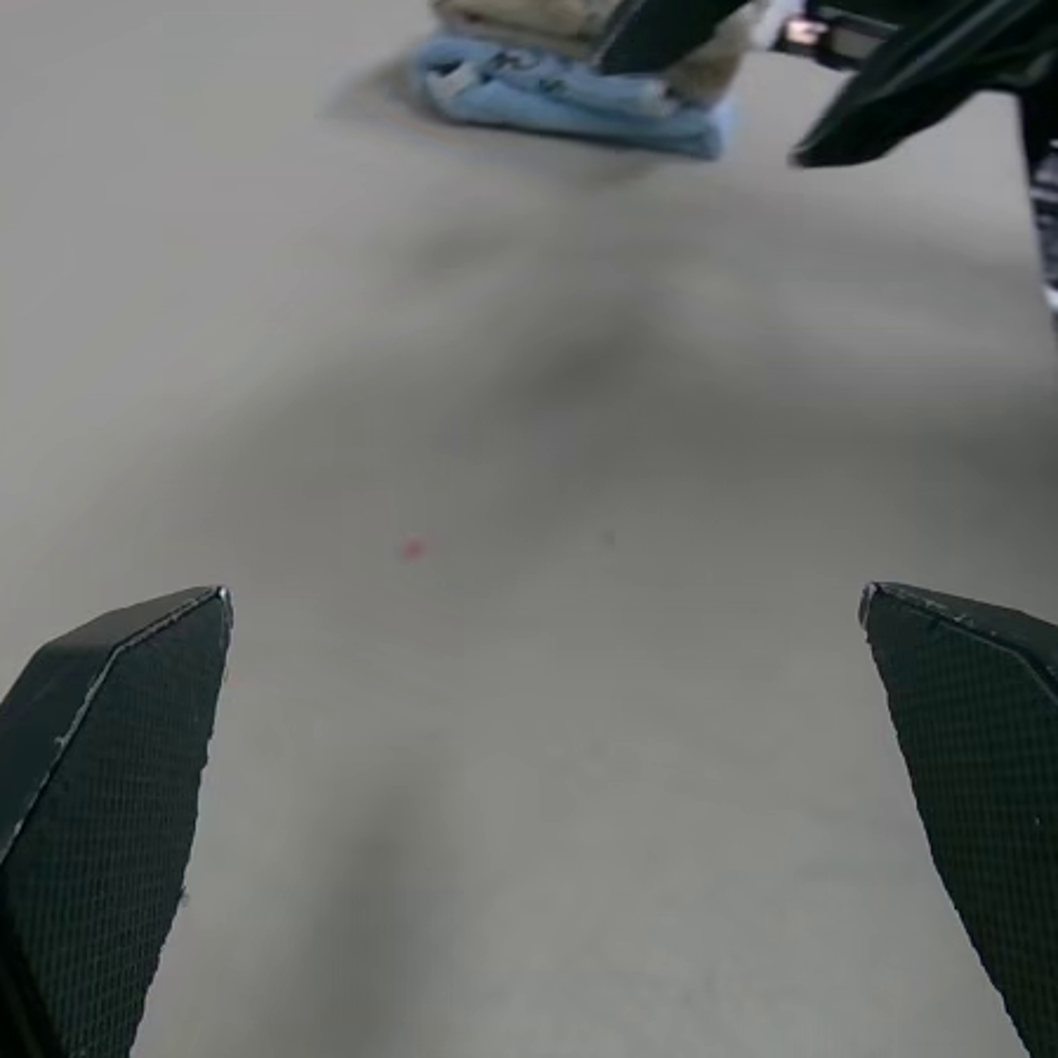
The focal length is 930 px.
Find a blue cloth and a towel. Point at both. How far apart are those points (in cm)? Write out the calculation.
Blue cloth: pixel (477, 83), depth: about 46.6 cm
Towel: pixel (536, 8), depth: about 44.6 cm
Offset across the image: about 4.0 cm
Depth offset = 46.6 - 44.6 = 2.0 cm
Total distance = sqrt(offset across the image^2 + depth offset^2) = sqrt(4.0^2 + 2.0^2) = 4.5 cm
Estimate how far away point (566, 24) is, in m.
0.446
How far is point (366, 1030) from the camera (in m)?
0.142
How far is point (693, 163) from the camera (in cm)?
44.6
